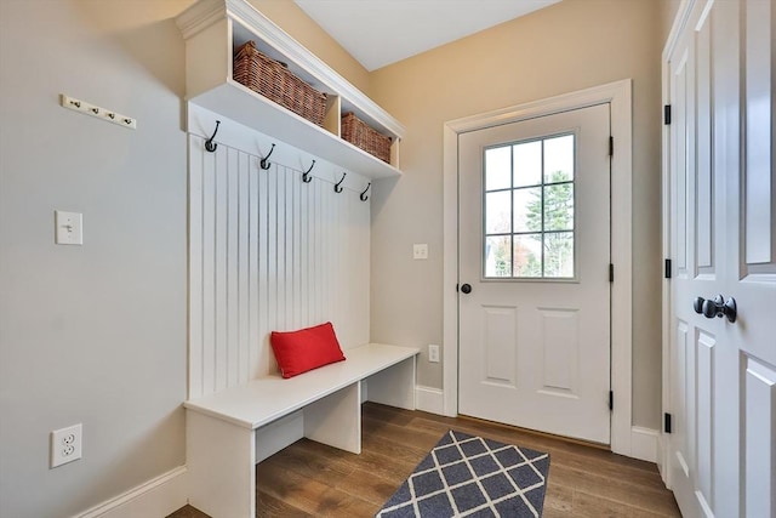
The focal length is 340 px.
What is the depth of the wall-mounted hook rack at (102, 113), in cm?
126.6
